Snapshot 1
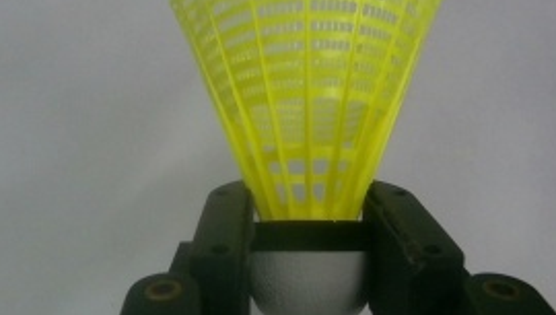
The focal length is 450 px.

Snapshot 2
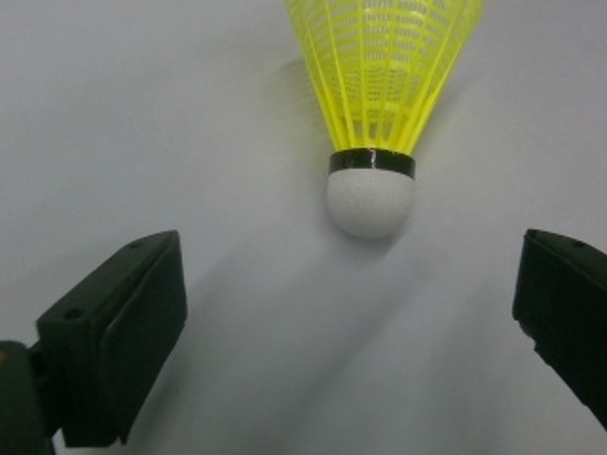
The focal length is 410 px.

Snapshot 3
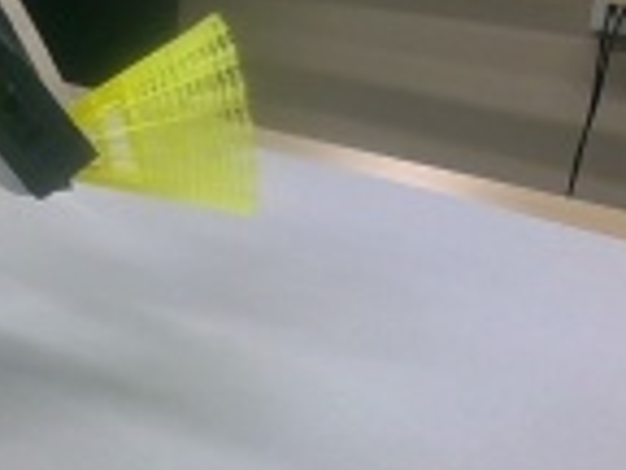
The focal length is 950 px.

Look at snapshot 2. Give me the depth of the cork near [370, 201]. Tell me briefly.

Looks like 11.7 centimetres.

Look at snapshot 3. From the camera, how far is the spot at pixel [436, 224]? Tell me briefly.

46.4 centimetres.

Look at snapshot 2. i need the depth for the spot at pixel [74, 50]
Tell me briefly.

Looks like 14.4 centimetres.

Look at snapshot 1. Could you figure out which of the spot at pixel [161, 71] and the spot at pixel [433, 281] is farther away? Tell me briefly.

the spot at pixel [161, 71]

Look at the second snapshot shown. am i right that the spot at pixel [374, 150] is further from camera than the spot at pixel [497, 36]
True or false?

false

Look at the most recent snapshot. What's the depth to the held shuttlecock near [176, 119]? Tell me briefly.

28.4 centimetres or so.

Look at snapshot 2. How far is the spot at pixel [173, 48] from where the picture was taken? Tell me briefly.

About 15.3 centimetres from the camera.

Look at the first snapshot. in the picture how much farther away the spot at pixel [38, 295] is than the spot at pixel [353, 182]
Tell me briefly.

About 6.0 centimetres further away.

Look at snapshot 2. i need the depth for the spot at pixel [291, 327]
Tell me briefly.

Roughly 11.8 centimetres.

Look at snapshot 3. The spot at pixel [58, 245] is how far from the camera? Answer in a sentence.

The depth is 40.8 centimetres.

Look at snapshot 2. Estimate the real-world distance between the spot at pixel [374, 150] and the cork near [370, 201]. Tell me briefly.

Looks like 1.5 centimetres.

